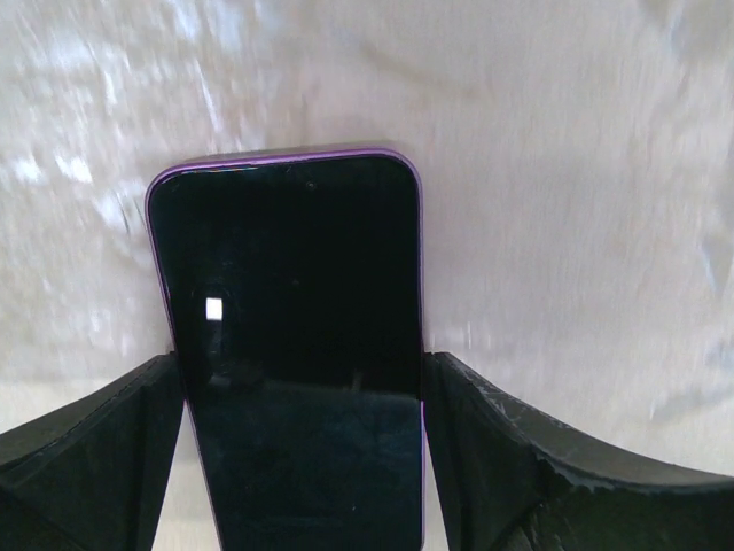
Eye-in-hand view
### Given the point at [546, 423] and the mottled tabletop located at [583, 172], return the one farther from the camera.
the mottled tabletop located at [583, 172]

### Checking: how far is the point at [140, 486] from my camera right now, in inches?
4.1 in

### depth check: the point at [275, 373] vs the point at [672, 323], which is farther
the point at [672, 323]

### What distance is the point at [163, 458] from the camera at, in inches?
4.7 in

